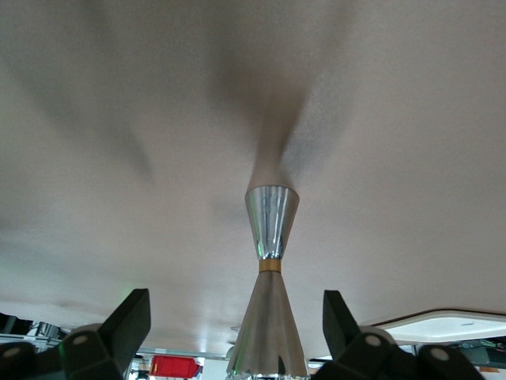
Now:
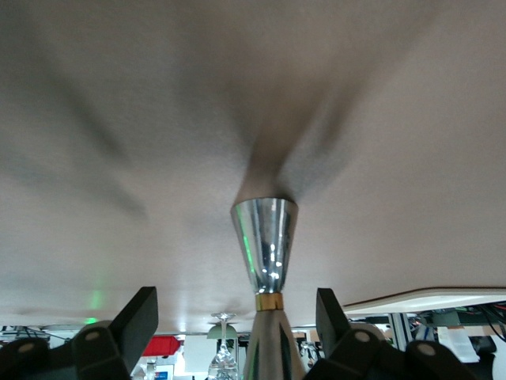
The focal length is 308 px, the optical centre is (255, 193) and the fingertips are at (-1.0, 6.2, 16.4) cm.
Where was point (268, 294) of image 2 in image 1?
[269, 259]
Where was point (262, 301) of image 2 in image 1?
[263, 264]
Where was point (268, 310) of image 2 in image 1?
[267, 271]
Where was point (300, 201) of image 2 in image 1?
[300, 191]
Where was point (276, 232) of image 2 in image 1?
[279, 211]
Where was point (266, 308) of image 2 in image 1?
[266, 269]
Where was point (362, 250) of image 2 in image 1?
[364, 251]
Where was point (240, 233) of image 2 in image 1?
[251, 213]
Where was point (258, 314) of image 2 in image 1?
[259, 276]
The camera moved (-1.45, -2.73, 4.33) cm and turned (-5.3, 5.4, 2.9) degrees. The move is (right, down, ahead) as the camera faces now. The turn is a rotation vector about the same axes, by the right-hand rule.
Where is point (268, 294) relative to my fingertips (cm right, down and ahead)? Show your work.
Same point in image 1: (269, 259)
Lens distortion: small
Corrected for the turn = (269, 259) rotated by (5.3, -5.4, -2.9) degrees = (243, 230)
Parallax in y = 230 - 294 = -64 px
Pixels from centre = 230 - 193 = 37 px
Depth = (focal length * move down - pixels from centre * move ahead) / parallax = (308 * (-2.73) - 37 * 4.33) / (-64) = (-840.84 - 160.21) / (-64) = -1001.05 / (-64) = 15.6 cm
Right of the camera = (x - centre x) * depth / focal length = (268 - 255) * 15.6 / 308 = 0.7 cm
Down from the camera = (y - centre y) * depth / focal length = (294 - 193) * 15.6 / 308 = 5.1 cm
From the fingertips = (right, down, depth) - fingertips = (0.7, 5.1, 15.6) - (-1.0, 6.2, 16.4) = (1.7, -1.1, -0.8) cm
Between the fingers? maybe
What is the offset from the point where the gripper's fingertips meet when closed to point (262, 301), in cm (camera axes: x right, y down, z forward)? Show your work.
Same point in image 1: (263, 264)
Lens distortion: small
Corrected for the turn = (263, 264) rotated by (5.3, -5.4, -2.9) degrees = (237, 235)
Parallax in y = 235 - 301 = -66 px
Pixels from centre = 235 - 193 = 42 px
Depth = (focal length * move down - pixels from centre * move ahead) / parallax = (308 * (-2.73) - 42 * 4.33) / (-66) = (-840.84 - 181.86) / (-66) = -1022.7 / (-66) = 15.5 cm
Right of the camera = (x - centre x) * depth / focal length = (262 - 255) * 15.5 / 308 = 0.4 cm
Down from the camera = (y - centre y) * depth / focal length = (301 - 193) * 15.5 / 308 = 5.4 cm
From the fingertips = (right, down, depth) - fingertips = (0.4, 5.4, 15.5) - (-1.0, 6.2, 16.4) = (1.4, -0.8, -0.9) cm
Between the fingers? yes
